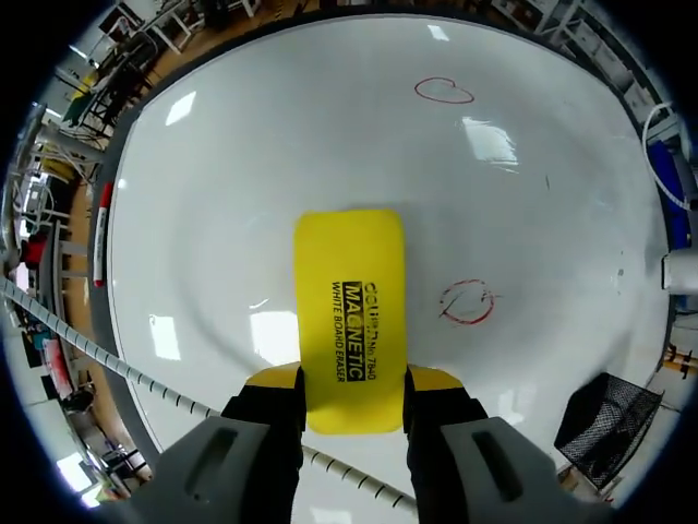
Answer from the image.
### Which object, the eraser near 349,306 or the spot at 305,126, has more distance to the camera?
spot at 305,126

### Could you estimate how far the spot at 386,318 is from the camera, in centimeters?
9.0

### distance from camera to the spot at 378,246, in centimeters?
9.2

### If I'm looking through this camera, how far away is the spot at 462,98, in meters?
0.128

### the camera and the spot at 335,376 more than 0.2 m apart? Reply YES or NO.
NO.

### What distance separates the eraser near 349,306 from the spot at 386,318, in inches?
0.6

